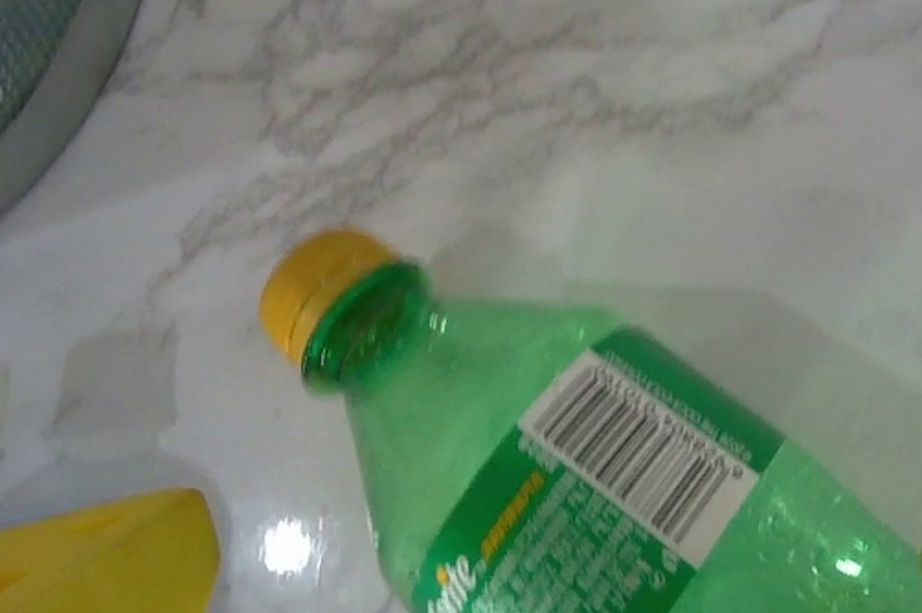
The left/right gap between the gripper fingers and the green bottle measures 0.1 inches right.
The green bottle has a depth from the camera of 3.8 inches.
